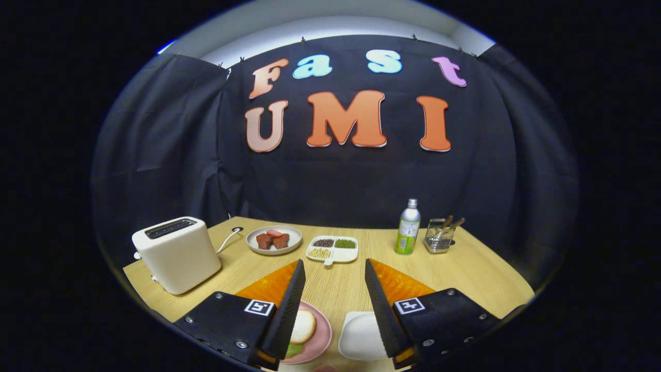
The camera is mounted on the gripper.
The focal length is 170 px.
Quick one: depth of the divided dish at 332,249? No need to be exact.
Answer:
about 505 mm
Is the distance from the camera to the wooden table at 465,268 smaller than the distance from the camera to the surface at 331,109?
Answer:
yep
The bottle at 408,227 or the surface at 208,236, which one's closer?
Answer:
the surface at 208,236
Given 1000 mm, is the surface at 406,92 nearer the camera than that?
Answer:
yep
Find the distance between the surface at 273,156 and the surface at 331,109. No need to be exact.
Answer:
about 419 mm
